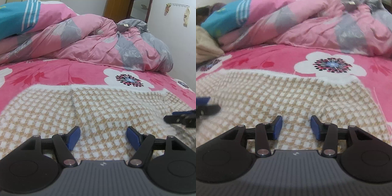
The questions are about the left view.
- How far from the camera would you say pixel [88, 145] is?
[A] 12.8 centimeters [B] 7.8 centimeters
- A
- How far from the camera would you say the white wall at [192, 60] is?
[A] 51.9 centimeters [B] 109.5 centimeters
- B
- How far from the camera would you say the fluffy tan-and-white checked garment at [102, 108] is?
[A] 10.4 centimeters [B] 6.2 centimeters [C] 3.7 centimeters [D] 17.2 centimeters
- D
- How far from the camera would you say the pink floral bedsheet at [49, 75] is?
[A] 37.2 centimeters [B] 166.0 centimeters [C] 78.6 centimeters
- A
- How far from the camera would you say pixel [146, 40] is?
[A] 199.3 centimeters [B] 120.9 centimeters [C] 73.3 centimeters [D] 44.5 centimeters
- C
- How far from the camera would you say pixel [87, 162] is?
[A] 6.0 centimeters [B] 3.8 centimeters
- A
